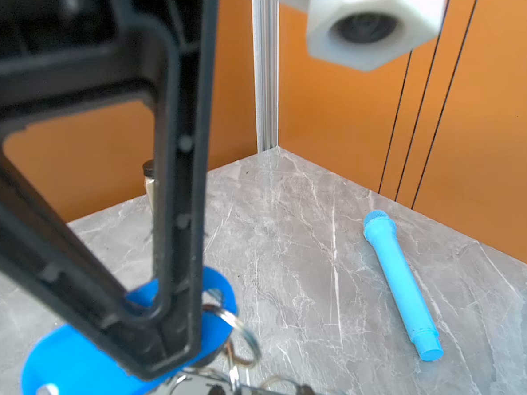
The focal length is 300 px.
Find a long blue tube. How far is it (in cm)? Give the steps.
Position in the image: (381, 230)
Endpoints: (372, 211), (431, 360)
Span in the image = √((431 − 372)² + (360 − 211)²) = 160 px
True span ≈ 22.4 cm
Depth = focal length × true span / span in the image = 300 × 22.4 / 160 = 42.0 cm
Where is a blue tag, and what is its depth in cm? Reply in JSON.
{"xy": [91, 387], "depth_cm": 6.7}
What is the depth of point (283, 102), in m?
0.75
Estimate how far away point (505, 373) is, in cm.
32.7
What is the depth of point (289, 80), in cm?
70.4
